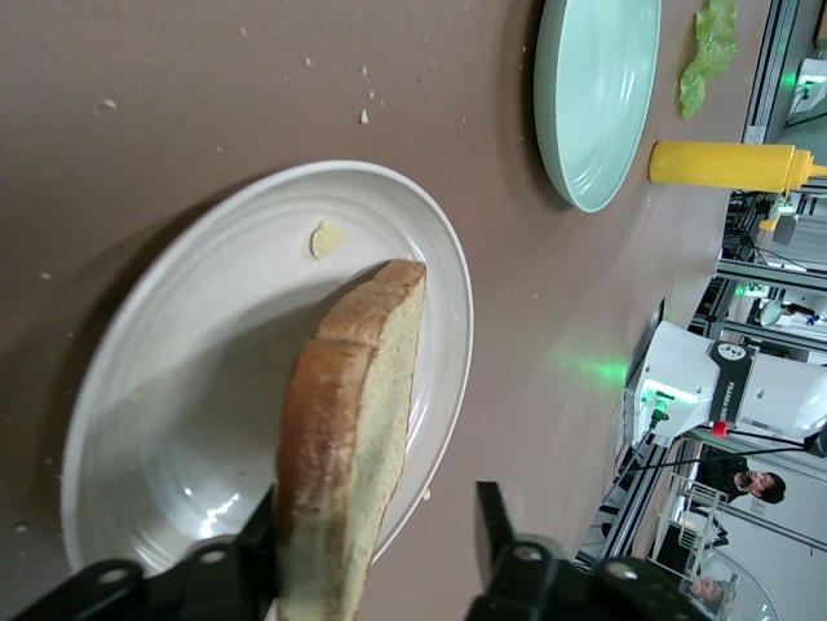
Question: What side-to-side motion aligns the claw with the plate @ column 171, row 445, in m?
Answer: 0.073 metres to the left

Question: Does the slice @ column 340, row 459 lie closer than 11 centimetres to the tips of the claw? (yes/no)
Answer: Yes

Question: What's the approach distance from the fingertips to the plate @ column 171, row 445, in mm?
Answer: 6 millimetres

